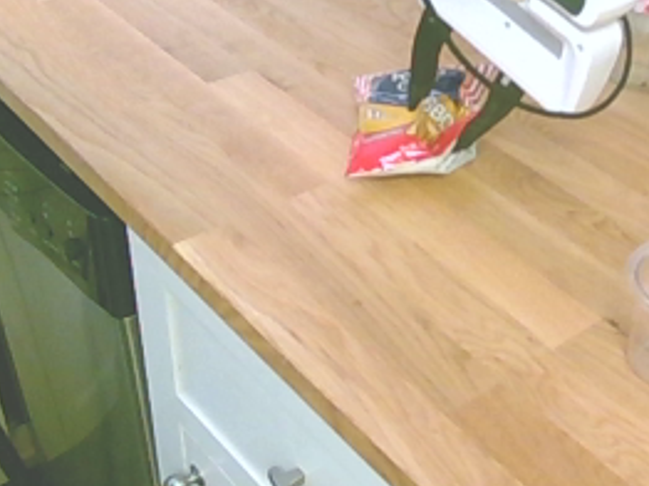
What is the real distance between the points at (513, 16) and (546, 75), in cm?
4.9
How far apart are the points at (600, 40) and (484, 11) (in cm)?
9.5
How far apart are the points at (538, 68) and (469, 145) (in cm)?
10.6
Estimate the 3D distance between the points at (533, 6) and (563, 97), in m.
0.068
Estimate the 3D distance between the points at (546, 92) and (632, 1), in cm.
8.8
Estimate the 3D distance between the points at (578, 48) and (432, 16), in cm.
14.5
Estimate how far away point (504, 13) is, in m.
0.697
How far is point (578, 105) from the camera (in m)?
0.691
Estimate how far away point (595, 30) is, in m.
0.661
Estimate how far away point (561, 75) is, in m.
0.684
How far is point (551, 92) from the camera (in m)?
0.695
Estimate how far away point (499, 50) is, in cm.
71.1
